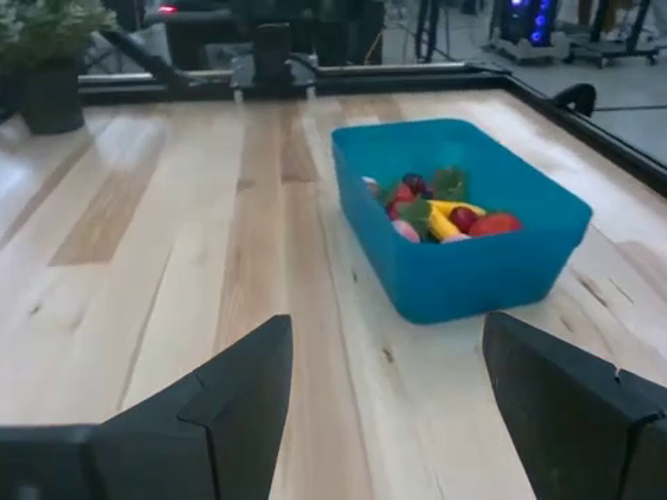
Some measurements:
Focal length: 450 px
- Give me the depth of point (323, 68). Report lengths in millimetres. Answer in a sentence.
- The camera is separated from point (323, 68) by 740 mm.
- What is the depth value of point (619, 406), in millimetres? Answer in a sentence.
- From the look of it, point (619, 406) is 60 mm from the camera.
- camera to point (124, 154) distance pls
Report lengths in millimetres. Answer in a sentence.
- Point (124, 154) appears at a camera distance of 512 mm.
